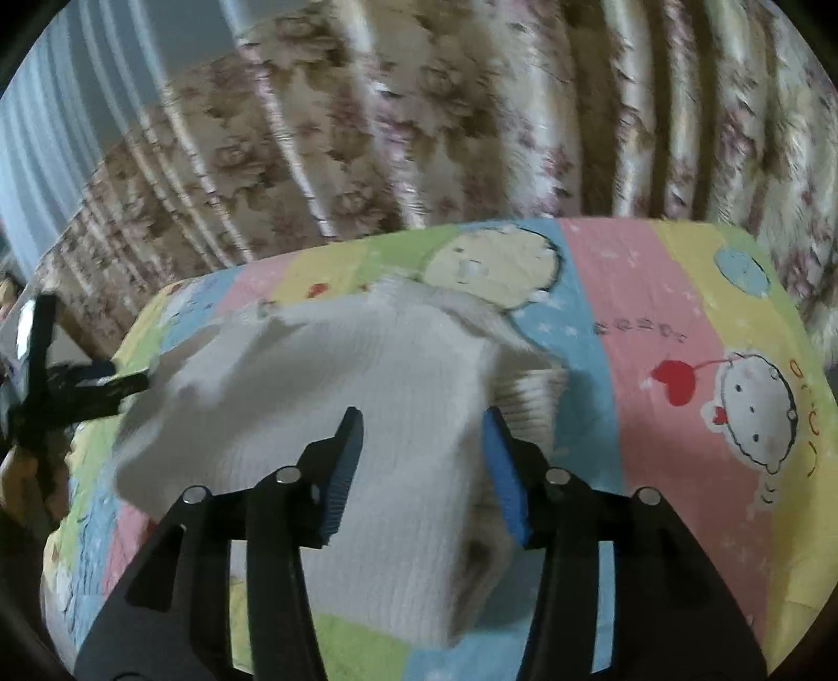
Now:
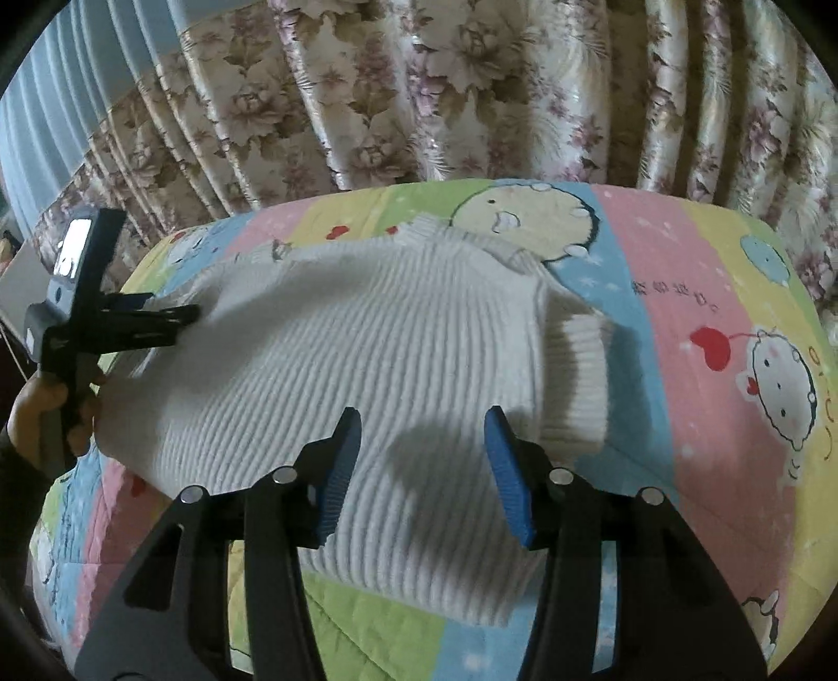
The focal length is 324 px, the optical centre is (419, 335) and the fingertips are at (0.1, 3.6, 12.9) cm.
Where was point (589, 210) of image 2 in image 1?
[554, 249]
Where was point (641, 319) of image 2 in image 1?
[600, 362]
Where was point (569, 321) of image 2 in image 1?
[521, 380]
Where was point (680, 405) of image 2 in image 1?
[635, 446]
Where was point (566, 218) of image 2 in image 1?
[530, 261]
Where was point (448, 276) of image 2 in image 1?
[411, 340]
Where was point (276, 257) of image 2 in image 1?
[263, 317]
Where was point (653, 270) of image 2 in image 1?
[616, 306]
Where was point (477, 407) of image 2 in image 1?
[439, 462]
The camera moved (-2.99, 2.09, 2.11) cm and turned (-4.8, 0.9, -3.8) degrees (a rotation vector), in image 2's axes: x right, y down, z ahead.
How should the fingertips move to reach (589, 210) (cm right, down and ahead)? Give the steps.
Same point in image 1: (554, 249)
Lens distortion: too large to triangulate
Estimated depth ~ 26.7 cm
Right of the camera ~ 16.6 cm
Down from the camera ~ -12.3 cm
Offset = (right, down, depth) - fingertips = (16.6, -12.3, 26.7) - (0.1, 3.6, 12.9) = (16.5, -15.9, 13.8) cm
Between the fingers? no
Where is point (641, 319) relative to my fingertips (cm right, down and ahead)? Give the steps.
Same point in image 1: (600, 362)
Lens distortion: too large to triangulate
Estimated depth ~ 18.4 cm
Right of the camera ~ 15.3 cm
Down from the camera ~ -1.1 cm
Offset = (right, down, depth) - fingertips = (15.3, -1.1, 18.4) - (0.1, 3.6, 12.9) = (15.2, -4.7, 5.5) cm
Between the fingers? no
